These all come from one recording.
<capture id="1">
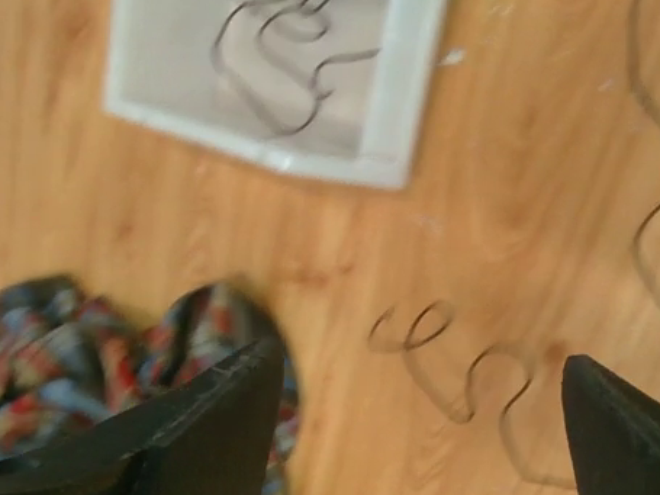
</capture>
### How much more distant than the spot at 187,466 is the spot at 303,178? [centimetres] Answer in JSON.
{"answer_cm": 31.8}

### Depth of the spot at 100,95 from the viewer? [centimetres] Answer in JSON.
{"answer_cm": 52.0}

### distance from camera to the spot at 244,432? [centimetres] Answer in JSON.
{"answer_cm": 12.6}

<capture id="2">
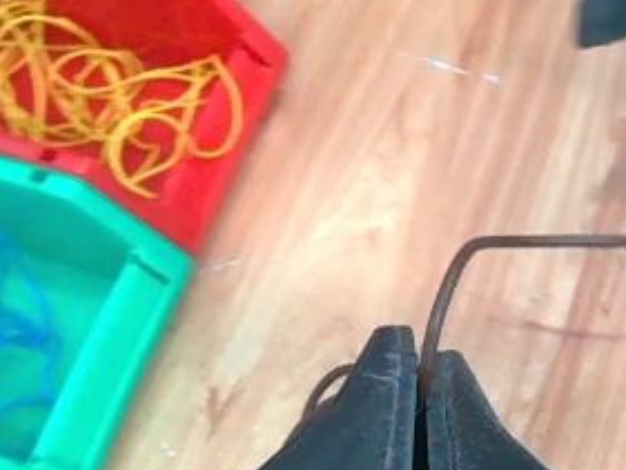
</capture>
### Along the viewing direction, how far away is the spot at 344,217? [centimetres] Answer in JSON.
{"answer_cm": 47.7}

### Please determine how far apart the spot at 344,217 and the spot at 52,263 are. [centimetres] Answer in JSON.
{"answer_cm": 14.1}

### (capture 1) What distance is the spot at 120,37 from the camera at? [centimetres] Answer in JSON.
{"answer_cm": 38.3}

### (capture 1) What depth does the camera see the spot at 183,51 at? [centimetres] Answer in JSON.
{"answer_cm": 41.6}

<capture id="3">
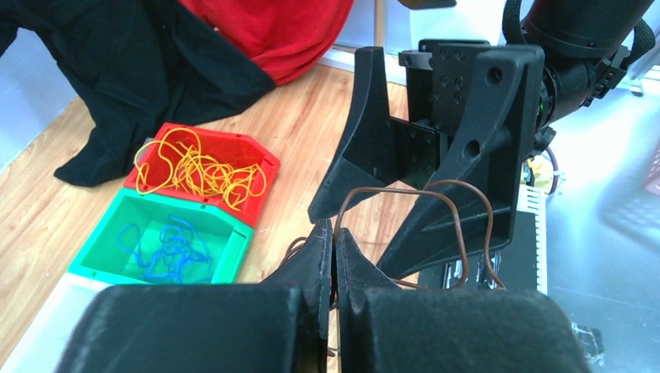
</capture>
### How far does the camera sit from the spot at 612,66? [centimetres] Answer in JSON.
{"answer_cm": 23.5}

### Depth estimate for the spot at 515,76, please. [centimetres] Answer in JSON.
{"answer_cm": 13.6}

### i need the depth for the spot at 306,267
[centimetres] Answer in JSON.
{"answer_cm": 9.3}

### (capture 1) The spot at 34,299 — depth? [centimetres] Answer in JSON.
{"answer_cm": 57.1}

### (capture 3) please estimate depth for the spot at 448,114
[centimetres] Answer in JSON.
{"answer_cm": 19.4}

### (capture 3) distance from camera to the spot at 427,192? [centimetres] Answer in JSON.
{"answer_cm": 16.6}

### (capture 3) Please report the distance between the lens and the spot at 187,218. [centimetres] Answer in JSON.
{"answer_cm": 46.0}

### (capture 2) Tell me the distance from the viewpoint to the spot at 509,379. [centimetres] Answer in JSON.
{"answer_cm": 43.1}

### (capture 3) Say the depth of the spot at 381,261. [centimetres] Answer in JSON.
{"answer_cm": 16.9}

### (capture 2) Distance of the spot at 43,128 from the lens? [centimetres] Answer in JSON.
{"answer_cm": 45.6}

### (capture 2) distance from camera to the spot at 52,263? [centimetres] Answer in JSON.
{"answer_cm": 47.7}

